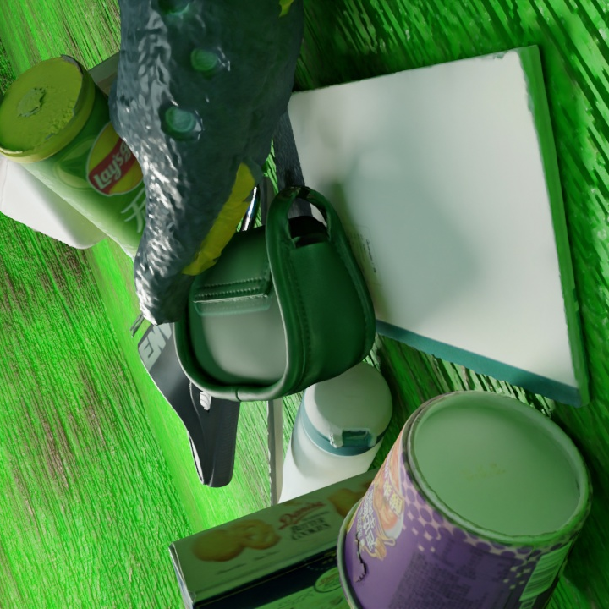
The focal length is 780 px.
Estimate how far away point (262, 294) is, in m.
0.45
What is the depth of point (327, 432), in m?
0.57
